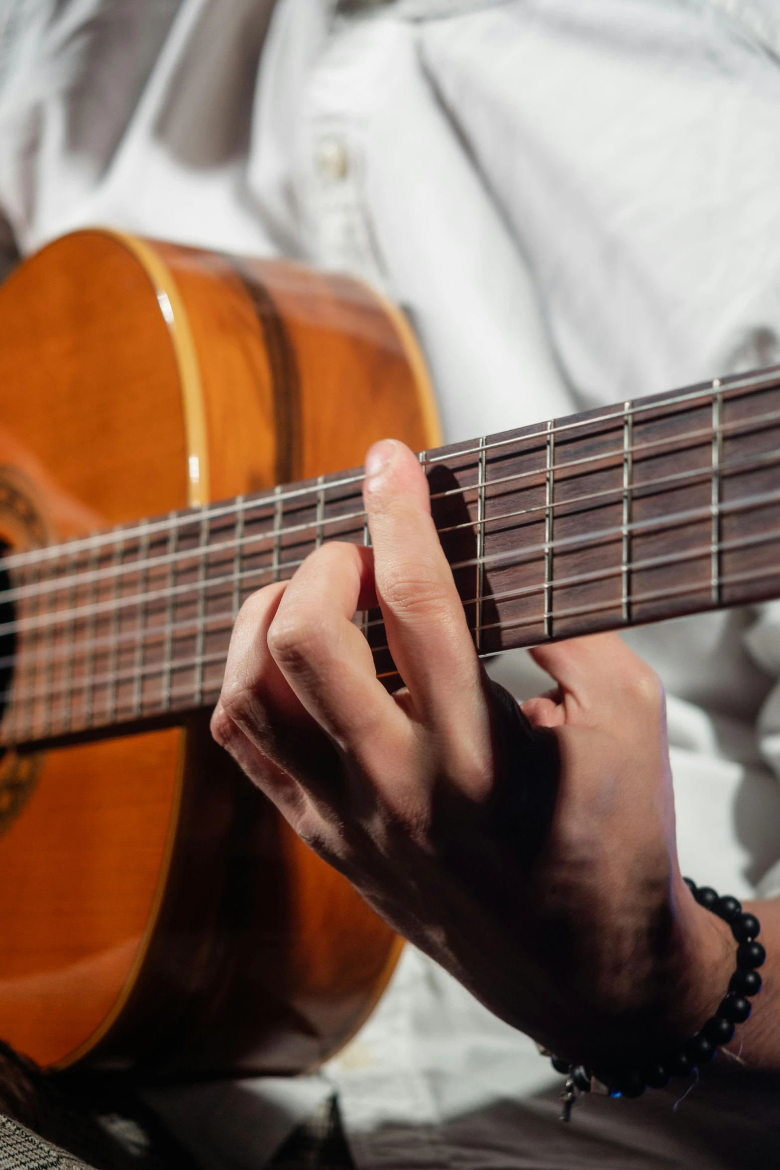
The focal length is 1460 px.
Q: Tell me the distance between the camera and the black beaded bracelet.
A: I'd say 378 mm.
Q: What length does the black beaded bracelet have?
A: That's around 71 mm.
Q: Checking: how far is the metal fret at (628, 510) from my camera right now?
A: Somewhere near 345 mm.
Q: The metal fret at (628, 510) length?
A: It's 52 mm long.
